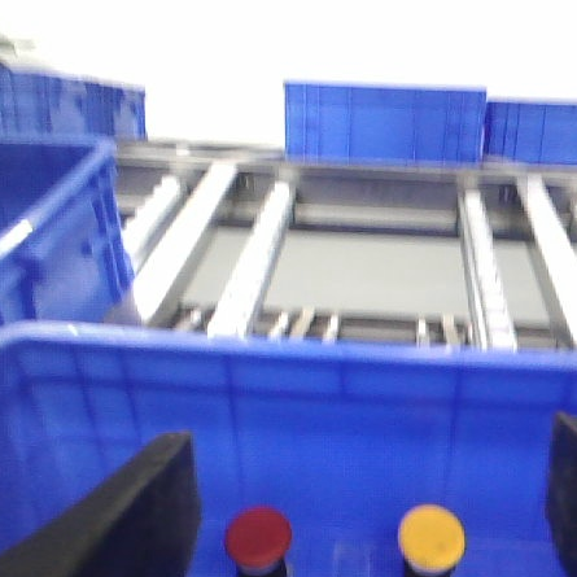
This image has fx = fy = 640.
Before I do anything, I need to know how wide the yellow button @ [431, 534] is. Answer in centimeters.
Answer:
3.8
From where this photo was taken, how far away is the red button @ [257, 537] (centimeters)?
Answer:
37.4
